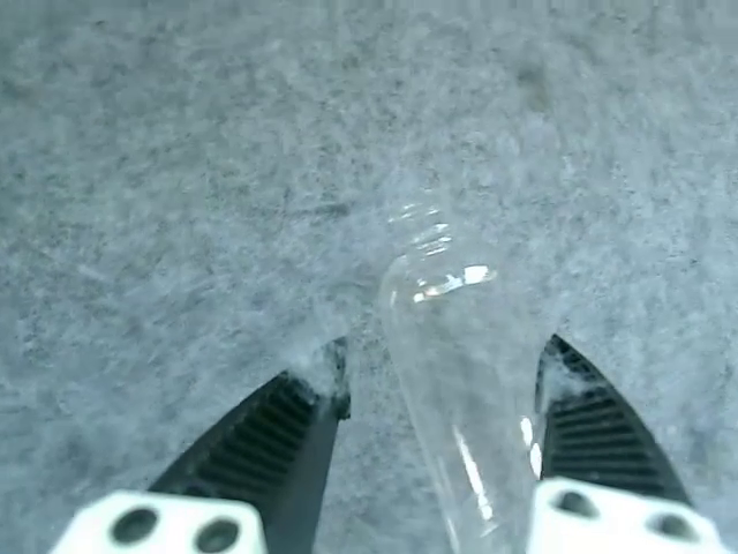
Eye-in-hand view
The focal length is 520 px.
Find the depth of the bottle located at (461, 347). 0.173 meters
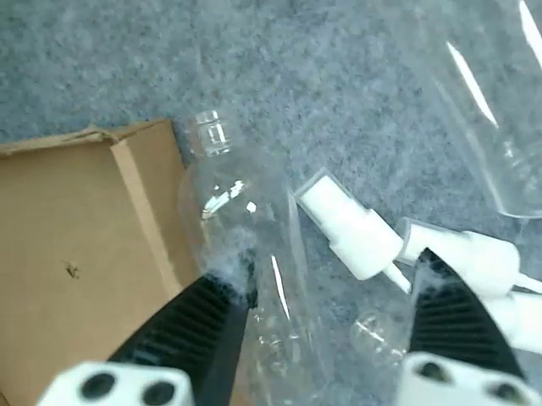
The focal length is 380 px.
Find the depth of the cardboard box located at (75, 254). 0.173 meters
